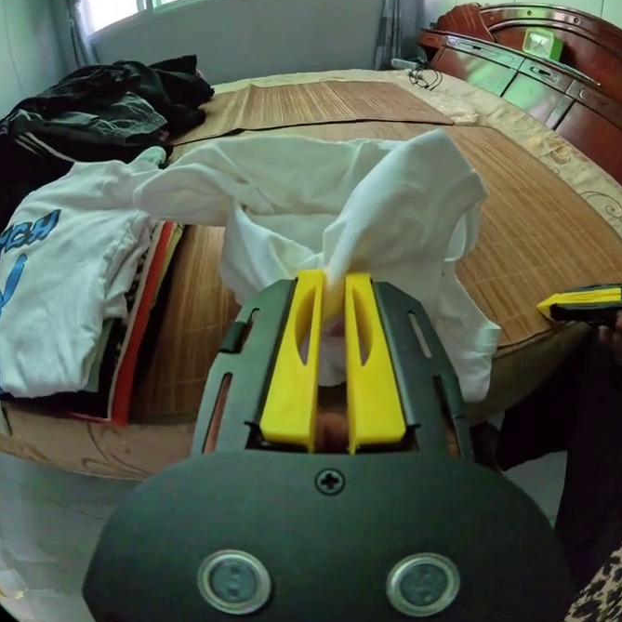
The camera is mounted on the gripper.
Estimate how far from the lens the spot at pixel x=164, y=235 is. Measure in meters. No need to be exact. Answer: 0.36 m
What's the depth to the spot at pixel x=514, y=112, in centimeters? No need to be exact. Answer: 66 cm
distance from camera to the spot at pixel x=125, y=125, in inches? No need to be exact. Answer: 20 in
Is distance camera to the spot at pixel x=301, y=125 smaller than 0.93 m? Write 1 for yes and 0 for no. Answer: 1
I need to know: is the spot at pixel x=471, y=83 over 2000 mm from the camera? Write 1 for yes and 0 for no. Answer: 0
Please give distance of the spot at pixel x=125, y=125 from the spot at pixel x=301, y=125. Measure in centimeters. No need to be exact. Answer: 52 cm
